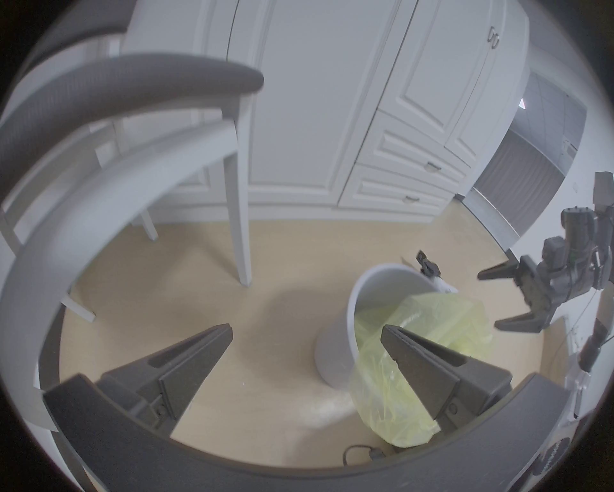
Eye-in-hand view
Q: Taking depth into account, what's the distance between the surface at (247, 320) and the surface at (237, 184)?
A: ~0.316m
Q: Taking depth into account, what's the distance between the surface at (187, 300) and the surface at (295, 227)?
A: ~0.430m
Q: Taking depth into account, what's the distance between the surface at (179, 218) and the surface at (250, 150)?
A: ~0.347m
Q: If I'm looking through this camera, how far away is the surface at (250, 150)?
A: ~0.399m
Q: Give me the range from the camera to the surface at (187, 300).
A: ~0.360m
Q: Next: depth of the surface at (247, 320) minus depth of the surface at (237, 184).
A: ~0.161m
